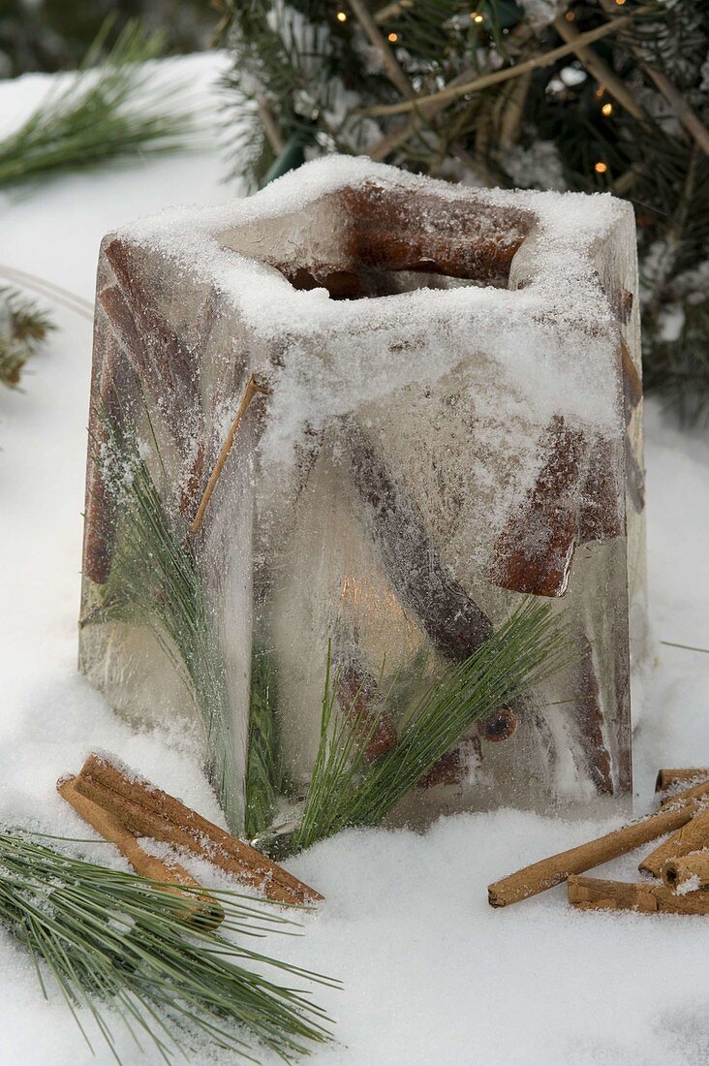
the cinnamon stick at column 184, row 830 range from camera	56.0 centimeters
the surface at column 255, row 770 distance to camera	56.3 centimeters
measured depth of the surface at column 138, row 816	56.0 centimeters
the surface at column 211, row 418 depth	56.2 centimeters
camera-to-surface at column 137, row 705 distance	62.2 centimeters
